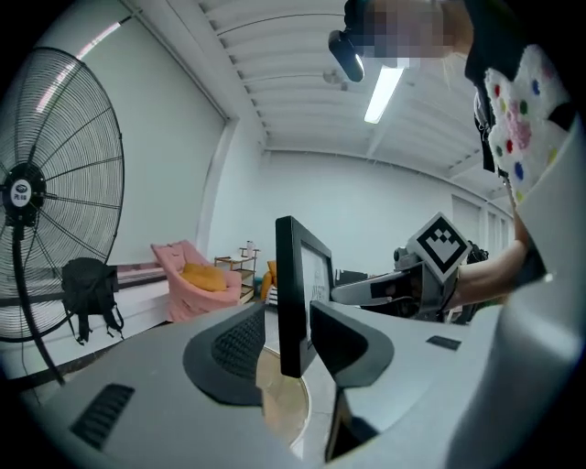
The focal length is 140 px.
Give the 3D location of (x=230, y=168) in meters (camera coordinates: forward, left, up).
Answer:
(1.582, 0.771, 0.849)

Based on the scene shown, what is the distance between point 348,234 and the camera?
216.2 cm

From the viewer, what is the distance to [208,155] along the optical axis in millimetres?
1390

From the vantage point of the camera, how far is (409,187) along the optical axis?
6.609 ft

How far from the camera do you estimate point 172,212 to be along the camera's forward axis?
1.080 meters

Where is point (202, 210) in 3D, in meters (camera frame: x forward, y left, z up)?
(1.422, 1.011, 0.280)

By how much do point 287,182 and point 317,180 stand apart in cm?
51.8

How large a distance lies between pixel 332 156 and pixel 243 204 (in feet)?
5.948

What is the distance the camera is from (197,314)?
2.499 ft

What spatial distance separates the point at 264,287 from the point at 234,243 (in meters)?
0.757

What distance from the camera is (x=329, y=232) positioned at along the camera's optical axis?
221.2 centimetres

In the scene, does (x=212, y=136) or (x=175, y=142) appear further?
(x=212, y=136)

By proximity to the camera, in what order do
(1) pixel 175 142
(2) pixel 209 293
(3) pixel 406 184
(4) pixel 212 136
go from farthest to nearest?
(3) pixel 406 184 → (4) pixel 212 136 → (1) pixel 175 142 → (2) pixel 209 293

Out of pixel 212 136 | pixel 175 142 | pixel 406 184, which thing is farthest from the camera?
pixel 406 184

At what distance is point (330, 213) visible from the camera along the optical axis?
7.309 ft

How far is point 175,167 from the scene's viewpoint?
101.2 cm

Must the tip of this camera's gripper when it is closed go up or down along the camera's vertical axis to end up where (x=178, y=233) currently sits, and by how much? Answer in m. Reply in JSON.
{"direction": "up", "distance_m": 0.068}

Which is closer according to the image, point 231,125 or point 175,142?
point 175,142

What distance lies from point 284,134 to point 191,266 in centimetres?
246.1

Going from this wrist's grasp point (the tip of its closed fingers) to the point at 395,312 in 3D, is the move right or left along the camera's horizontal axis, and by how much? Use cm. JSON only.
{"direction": "right", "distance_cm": 12.0}

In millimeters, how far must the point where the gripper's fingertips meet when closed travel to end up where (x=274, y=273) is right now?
1679

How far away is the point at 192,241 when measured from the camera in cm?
137.4

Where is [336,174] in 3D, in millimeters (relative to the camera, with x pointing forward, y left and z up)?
(2254, -803, 1059)

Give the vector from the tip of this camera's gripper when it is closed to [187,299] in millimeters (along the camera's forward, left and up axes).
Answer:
(618, 682, -368)

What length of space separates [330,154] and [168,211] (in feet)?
8.496

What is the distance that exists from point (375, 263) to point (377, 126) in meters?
2.078

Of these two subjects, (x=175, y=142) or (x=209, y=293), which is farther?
(x=175, y=142)
